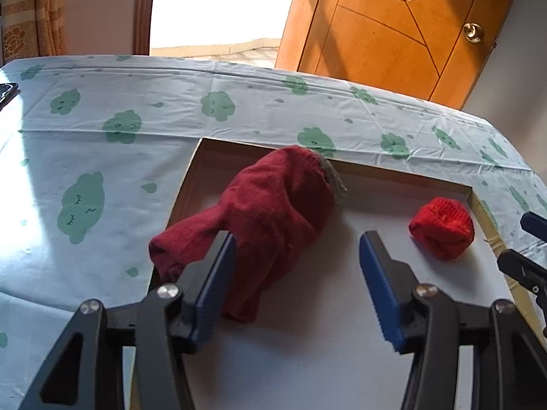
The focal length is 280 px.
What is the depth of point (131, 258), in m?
0.152
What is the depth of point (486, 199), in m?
0.323
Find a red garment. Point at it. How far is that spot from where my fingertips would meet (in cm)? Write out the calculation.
Where the fingertips would meet: pixel (296, 239), depth ≈ 13.1 cm
Red garment: pixel (276, 205), depth ≈ 15.9 cm
Ahead = object depth - fingertip depth = 15.9 - 13.1 = 2.8 cm
Right of the fingertips ≈ -1.2 cm
Down from the fingertips ≈ -1.2 cm
Total distance = sqrt(ahead^2 + right^2 + down^2) = sqrt(2.8^2 + (-1.2)^2 + (-1.2)^2) = 3.3 cm
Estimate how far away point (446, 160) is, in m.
0.367
